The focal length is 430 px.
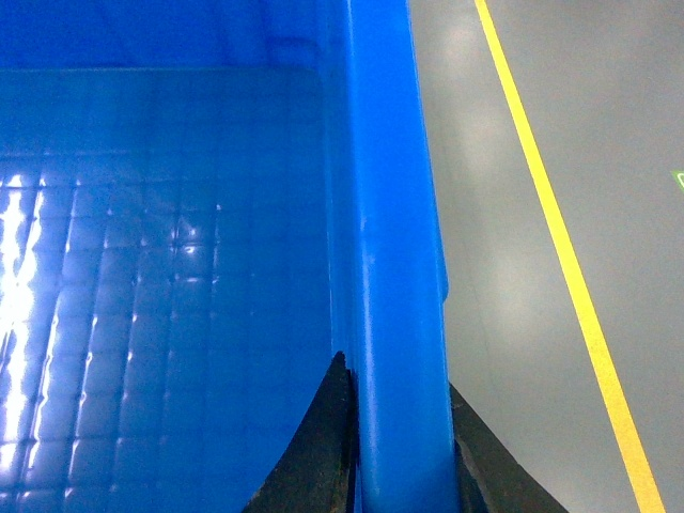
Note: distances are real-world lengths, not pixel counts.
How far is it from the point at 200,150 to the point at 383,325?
225mm

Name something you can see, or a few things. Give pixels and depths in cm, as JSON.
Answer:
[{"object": "box", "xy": [160, 267], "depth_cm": 24.4}]

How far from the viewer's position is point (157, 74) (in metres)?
0.277

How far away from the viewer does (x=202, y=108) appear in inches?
10.66

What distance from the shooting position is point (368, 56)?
9.1 cm

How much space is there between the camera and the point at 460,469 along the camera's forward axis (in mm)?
68

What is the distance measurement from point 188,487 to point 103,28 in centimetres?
27.0

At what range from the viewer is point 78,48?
10.58 inches

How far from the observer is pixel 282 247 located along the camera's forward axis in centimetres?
25.1

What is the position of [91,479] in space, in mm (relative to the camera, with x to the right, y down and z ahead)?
(-127, 106, 209)

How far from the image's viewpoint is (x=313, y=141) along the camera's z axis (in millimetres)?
275

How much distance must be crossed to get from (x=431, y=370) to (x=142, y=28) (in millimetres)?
284

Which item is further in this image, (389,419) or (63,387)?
(63,387)

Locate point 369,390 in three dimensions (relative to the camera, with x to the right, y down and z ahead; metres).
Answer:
(0.003, 0.022, 0.073)

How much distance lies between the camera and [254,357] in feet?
0.752

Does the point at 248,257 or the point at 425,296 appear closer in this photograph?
the point at 425,296

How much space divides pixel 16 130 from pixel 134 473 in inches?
8.56
